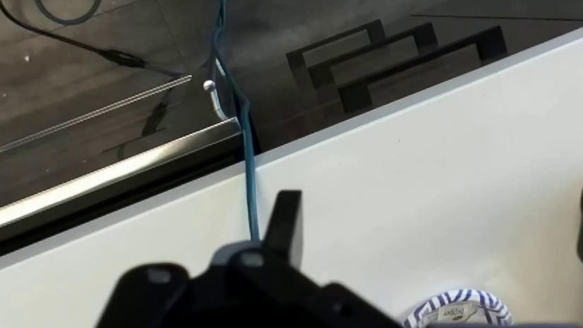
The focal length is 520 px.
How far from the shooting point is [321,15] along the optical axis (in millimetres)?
1806

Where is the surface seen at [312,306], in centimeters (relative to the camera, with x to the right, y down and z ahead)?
(0.4, 2.5, 9.2)

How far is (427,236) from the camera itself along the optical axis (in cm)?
55.8

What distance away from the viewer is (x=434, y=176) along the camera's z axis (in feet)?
1.760

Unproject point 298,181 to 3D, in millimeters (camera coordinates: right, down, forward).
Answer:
(8, 18, 522)

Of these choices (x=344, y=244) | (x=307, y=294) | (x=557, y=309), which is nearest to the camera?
(x=307, y=294)

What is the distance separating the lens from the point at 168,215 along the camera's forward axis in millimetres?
505

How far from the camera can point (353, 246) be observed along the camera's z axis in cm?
55.0

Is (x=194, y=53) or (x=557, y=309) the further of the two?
(x=194, y=53)

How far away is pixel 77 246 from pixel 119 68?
1.405 meters

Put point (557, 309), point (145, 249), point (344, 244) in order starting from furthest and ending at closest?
point (557, 309) > point (344, 244) > point (145, 249)

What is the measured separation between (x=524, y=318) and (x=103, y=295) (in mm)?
474

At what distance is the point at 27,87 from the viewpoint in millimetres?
1788

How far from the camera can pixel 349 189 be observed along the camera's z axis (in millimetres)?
530

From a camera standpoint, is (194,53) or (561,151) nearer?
(561,151)

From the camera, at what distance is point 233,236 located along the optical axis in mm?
519

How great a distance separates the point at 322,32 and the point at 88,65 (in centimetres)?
78.8

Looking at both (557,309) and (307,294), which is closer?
(307,294)

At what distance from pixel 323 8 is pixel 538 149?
1373mm

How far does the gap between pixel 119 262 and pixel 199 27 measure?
139.5 cm

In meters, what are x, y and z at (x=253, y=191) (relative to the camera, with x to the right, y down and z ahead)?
(-0.036, 0.027, 0.509)

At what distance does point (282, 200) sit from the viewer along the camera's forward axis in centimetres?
14.8

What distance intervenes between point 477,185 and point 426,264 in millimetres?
104
